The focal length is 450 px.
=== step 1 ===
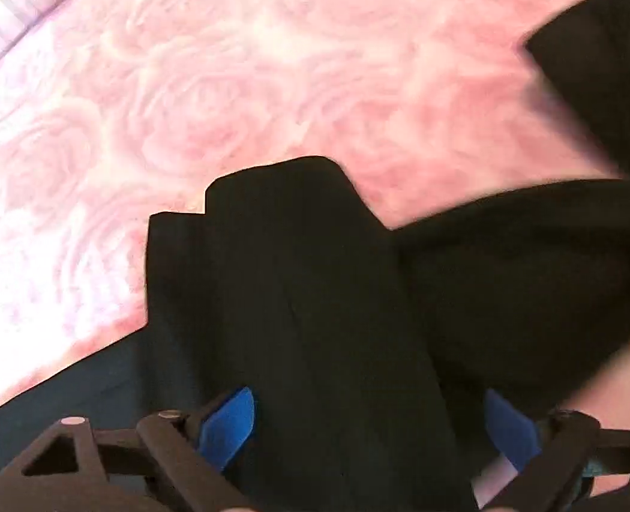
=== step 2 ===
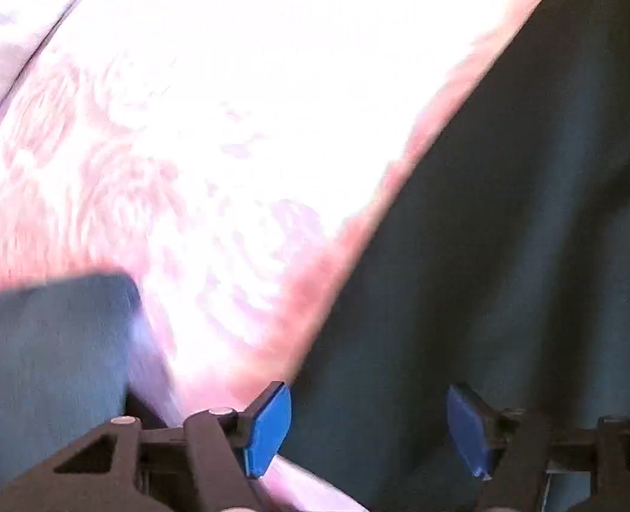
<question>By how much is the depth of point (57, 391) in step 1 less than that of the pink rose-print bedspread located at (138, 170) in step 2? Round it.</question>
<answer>3 inches.</answer>
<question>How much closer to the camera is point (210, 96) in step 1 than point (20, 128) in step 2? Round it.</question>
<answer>4 inches.</answer>
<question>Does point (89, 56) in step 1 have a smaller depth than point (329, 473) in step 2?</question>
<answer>No.</answer>
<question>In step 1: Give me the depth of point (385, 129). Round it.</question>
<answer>About 9 inches.</answer>
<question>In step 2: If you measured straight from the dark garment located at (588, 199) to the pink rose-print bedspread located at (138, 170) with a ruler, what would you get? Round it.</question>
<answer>About 11 inches.</answer>
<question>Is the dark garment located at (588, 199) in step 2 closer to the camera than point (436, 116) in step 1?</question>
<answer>Yes.</answer>
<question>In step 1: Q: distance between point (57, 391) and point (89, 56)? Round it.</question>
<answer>About 10 inches.</answer>
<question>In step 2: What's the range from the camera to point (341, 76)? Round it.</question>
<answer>About 10 inches.</answer>
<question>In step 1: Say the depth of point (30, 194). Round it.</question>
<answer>About 11 inches.</answer>
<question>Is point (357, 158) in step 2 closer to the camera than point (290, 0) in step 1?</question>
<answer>Yes.</answer>
